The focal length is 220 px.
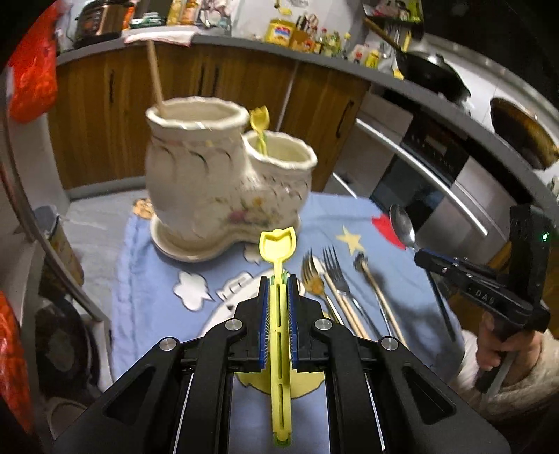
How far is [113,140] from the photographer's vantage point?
0.703 metres

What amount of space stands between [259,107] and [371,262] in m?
0.947

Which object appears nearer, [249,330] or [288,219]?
[249,330]

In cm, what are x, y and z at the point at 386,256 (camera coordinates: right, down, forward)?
(17.5, 4.1, 32.0)

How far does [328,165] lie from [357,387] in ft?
2.694

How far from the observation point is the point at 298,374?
0.169 metres

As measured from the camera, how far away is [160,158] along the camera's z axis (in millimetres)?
136

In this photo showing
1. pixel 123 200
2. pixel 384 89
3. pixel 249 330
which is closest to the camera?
pixel 249 330

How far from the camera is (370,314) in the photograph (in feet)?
0.773

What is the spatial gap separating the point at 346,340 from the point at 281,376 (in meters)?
0.049

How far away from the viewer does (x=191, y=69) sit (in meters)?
0.659

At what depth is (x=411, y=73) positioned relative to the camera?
1.846 ft

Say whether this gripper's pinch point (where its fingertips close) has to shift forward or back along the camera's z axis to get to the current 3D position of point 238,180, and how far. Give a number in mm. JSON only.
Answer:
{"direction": "forward", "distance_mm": 47}

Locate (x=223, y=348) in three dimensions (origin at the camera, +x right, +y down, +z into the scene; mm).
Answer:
(-20, 41, 66)

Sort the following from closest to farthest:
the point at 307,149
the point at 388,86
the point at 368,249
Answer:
1. the point at 307,149
2. the point at 368,249
3. the point at 388,86

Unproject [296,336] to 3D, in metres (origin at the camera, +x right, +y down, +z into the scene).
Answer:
(0.006, 0.041, 0.076)

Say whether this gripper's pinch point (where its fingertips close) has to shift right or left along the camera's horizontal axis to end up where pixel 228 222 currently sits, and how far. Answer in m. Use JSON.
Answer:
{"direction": "left", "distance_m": 0.050}

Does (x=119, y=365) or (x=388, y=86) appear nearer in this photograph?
(x=119, y=365)

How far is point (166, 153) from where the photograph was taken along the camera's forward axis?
0.134 m

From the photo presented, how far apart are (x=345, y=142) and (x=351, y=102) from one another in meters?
0.151

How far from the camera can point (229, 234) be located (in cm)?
23.3

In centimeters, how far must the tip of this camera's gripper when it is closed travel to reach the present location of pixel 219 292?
10.5

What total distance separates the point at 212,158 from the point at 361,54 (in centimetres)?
138.9

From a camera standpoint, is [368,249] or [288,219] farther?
[368,249]

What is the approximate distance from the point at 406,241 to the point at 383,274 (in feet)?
0.331

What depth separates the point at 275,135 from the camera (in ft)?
0.766

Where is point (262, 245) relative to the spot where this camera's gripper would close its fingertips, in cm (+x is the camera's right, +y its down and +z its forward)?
(-1.1, -2.5, 1.4)
